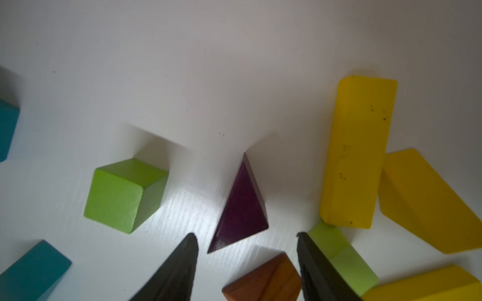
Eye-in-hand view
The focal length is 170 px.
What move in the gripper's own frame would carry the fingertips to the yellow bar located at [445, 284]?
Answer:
14.4 centimeters to the right; 4.9 centimeters down; 0.6 centimeters forward
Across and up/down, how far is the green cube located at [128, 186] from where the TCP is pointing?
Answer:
7.0 centimeters to the left; 2.4 centimeters up
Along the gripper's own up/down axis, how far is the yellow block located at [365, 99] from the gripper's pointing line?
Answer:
6.5 centimeters up
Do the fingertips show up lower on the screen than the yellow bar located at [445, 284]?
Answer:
no
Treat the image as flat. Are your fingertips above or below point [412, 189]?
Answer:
below
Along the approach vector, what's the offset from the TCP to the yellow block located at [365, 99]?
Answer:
4.9 centimeters
